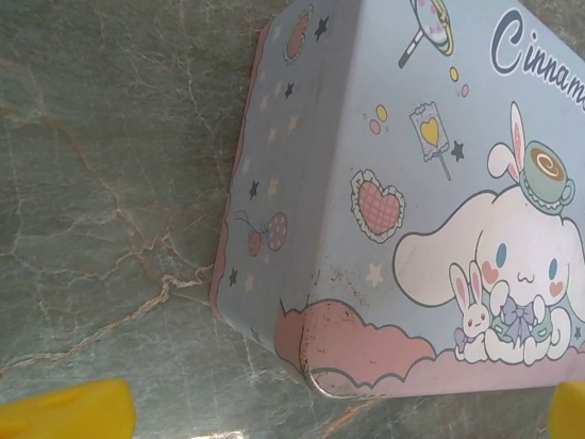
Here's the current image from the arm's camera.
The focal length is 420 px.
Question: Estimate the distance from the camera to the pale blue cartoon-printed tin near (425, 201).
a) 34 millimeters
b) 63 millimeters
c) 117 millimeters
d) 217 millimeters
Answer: c

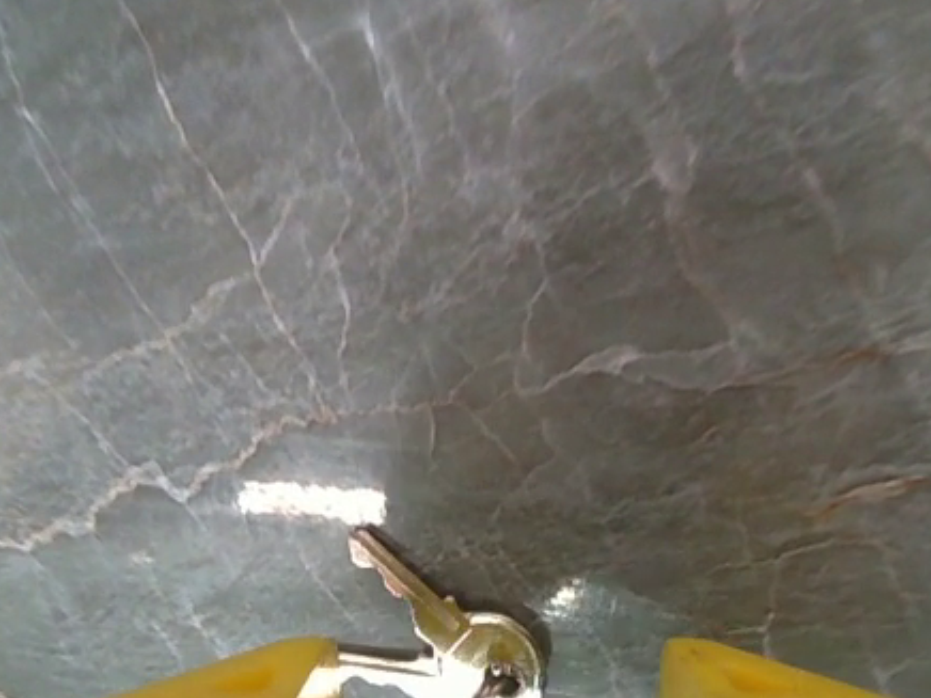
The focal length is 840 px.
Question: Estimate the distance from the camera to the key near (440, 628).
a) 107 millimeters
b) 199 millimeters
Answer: a

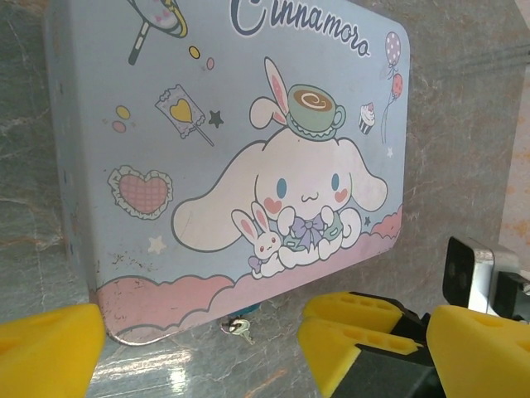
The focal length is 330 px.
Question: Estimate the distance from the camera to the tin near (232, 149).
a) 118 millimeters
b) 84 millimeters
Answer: a

